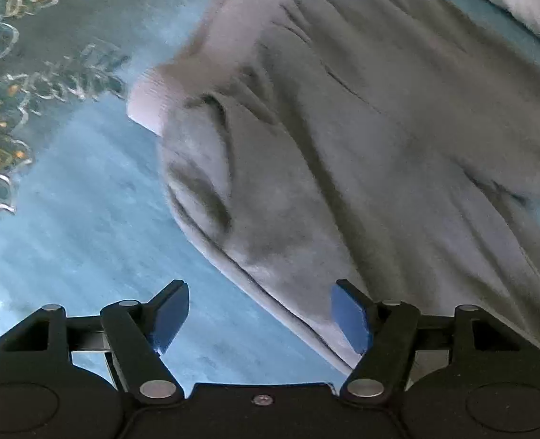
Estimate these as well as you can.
**Question:** the point at (160, 88) further from lens than the point at (39, 87)
**Answer:** nope

**Question:** For the log: distance between the teal bedspread at pixel (79, 205) and the point at (76, 108)? Reply in plain English.
**Answer:** It's about 3 inches.

**Question:** What distance separates the teal bedspread at pixel (79, 205) from the camera? Reply in plain English.
**Answer:** It's 9 inches away.

**Question:** What's the camera's distance to the point at (376, 265)? Reply in plain English.
**Answer:** Looks like 9 inches.

**Question:** The point at (76, 108) closer than 4 inches to the lens?
**Answer:** nope

